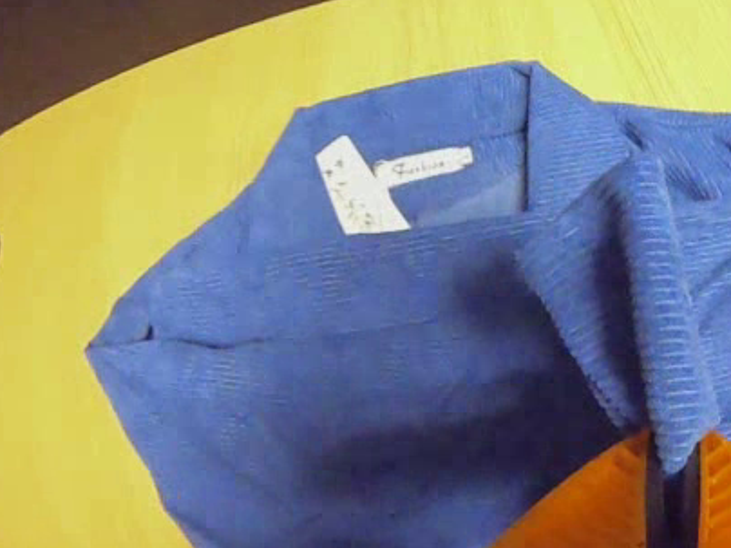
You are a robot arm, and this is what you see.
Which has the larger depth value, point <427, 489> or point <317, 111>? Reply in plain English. Of point <427, 489> and point <317, 111>, the one with the larger depth is point <317, 111>.
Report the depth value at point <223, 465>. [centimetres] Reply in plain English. Point <223, 465> is at a depth of 31.0 centimeters.
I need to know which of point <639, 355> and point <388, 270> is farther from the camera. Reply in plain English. Checking point <639, 355> against point <388, 270>, the farther from the camera turns out to be point <388, 270>.
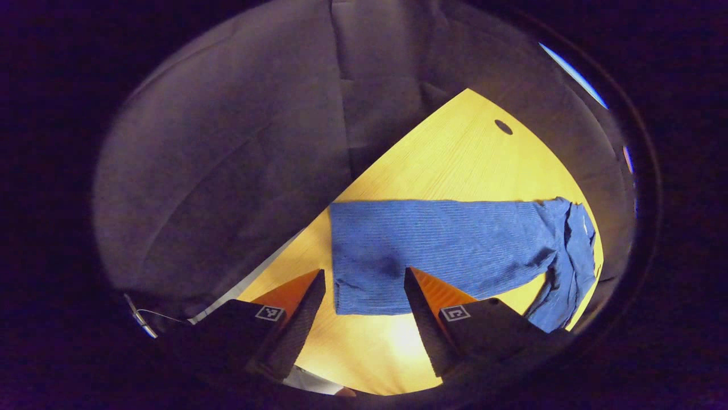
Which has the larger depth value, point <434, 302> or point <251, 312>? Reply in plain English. Of point <434, 302> and point <251, 312>, the one with the larger depth is point <434, 302>.
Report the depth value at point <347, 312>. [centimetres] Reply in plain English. Point <347, 312> is at a depth of 14.8 centimeters.
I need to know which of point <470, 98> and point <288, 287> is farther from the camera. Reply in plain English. Checking point <470, 98> against point <288, 287>, the farther from the camera turns out to be point <470, 98>.
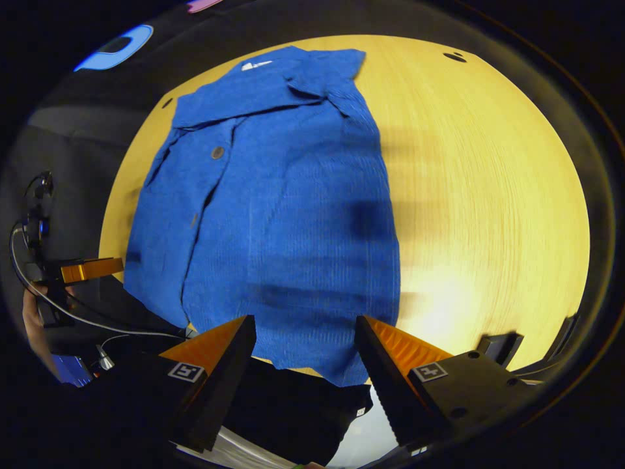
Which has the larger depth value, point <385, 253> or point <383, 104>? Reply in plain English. Of point <385, 253> and point <383, 104>, the one with the larger depth is point <383, 104>.
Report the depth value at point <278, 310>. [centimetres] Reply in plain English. Point <278, 310> is at a depth of 18.5 centimeters.
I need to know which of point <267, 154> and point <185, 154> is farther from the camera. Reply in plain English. Checking point <267, 154> against point <185, 154>, the farther from the camera turns out to be point <185, 154>.
